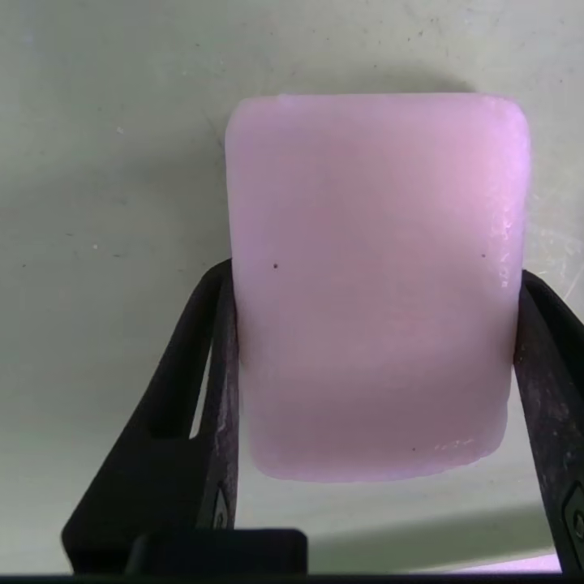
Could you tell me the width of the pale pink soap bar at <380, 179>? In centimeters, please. 6.2 centimeters
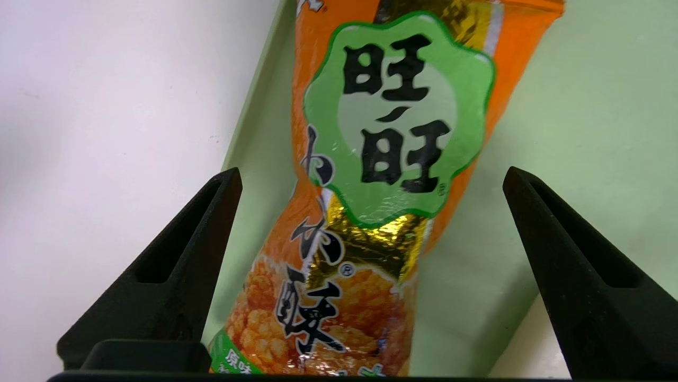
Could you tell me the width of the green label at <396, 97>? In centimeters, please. 6.2 centimeters
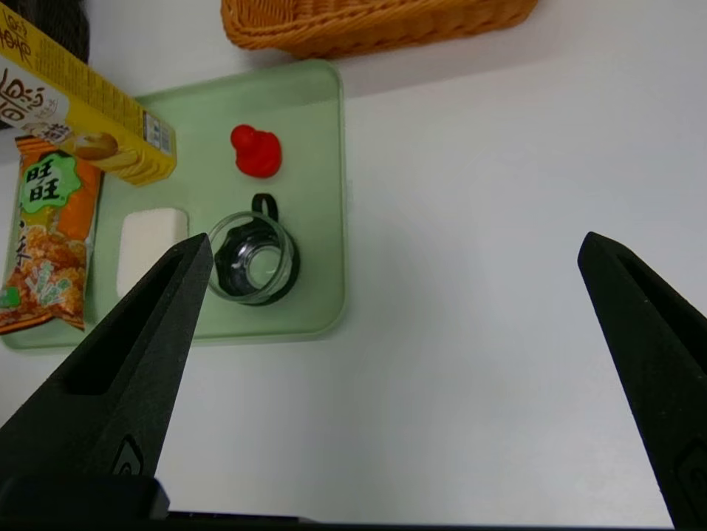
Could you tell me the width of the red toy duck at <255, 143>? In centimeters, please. 4.0 centimeters
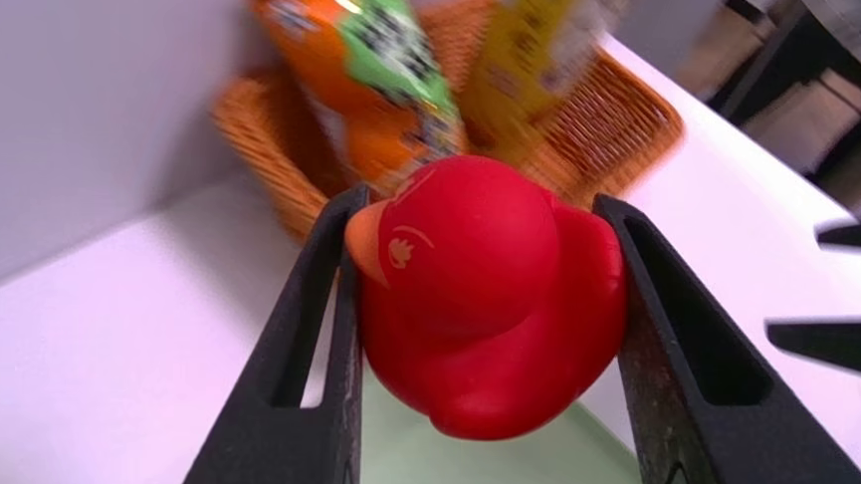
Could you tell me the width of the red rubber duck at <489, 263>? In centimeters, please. 5.0 centimeters
